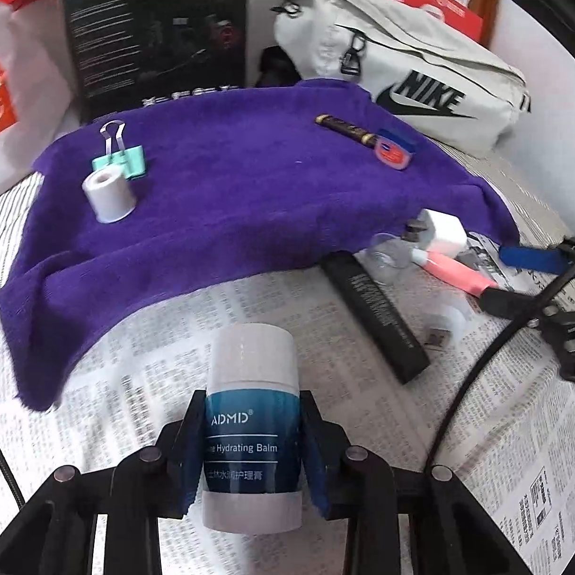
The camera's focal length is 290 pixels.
> Which way should a virtual pan shift the view, left or right, so that the white tape roll @ <108, 191> drifts toward the edge?
right
> A graduated filter darkens the photo progressively toward its top edge. Which of the white-and-blue ADMD balm jar @ <252, 460> or the white tape roll @ <108, 191> gets darkened more?
the white tape roll
> If a depth map placed the white tape roll @ <108, 191> at the distance where the white-and-blue ADMD balm jar @ <252, 460> really is, would the mapped distance for the white tape roll @ <108, 191> be too high or too low?
too low
> Looking at a see-through print of this image from behind, is the white tape roll @ <108, 191> to the right or left of the white-and-blue ADMD balm jar @ <252, 460>?
right
> Would a line sliding down from the top of the photo reach the white-and-blue ADMD balm jar @ <252, 460> before the white tape roll @ <108, 191>?
no
> From the camera's viewpoint, should the mint-green binder clip @ <131, 159> be moved left or right to close the sideways gap to the white-and-blue ADMD balm jar @ <252, 460>?
right
